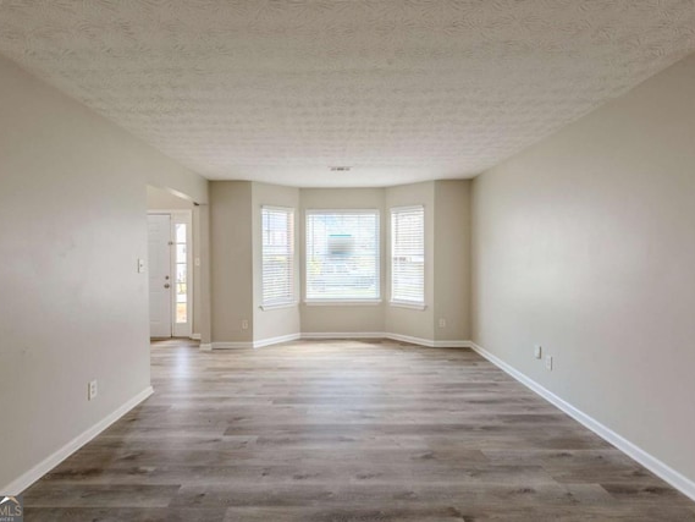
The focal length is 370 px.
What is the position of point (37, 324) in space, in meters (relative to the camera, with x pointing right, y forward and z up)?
(-1.86, 2.18, -0.38)

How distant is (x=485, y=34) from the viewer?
1.86m

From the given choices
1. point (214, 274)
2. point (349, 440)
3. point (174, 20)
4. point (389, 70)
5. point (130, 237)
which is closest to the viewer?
point (174, 20)

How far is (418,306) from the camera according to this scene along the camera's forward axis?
18.3 ft

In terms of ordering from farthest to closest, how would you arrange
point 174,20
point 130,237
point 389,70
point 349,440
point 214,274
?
point 214,274 > point 130,237 > point 349,440 > point 389,70 > point 174,20

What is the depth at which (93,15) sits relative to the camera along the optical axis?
1.64 meters

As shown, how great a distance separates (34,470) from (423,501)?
7.44 feet

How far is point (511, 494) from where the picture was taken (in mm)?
2119

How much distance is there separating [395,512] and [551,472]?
1.07 meters

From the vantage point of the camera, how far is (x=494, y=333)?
466 cm

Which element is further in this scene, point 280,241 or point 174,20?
point 280,241

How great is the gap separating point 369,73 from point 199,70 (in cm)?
100

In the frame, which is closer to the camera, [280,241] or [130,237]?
[130,237]

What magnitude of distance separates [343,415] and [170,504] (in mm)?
1454

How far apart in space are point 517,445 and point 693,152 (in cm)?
208

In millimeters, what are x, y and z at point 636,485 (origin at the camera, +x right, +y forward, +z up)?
(1668, 2205, -1297)

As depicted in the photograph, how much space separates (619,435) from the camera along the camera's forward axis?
8.59 ft

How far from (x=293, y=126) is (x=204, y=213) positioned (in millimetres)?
2695

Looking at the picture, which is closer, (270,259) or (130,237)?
(130,237)

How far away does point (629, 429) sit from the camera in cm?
254

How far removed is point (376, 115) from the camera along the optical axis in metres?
2.85

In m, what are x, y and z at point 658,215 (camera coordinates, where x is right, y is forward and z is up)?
(1.87, 2.31, 0.27)

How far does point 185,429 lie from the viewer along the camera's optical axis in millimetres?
2827
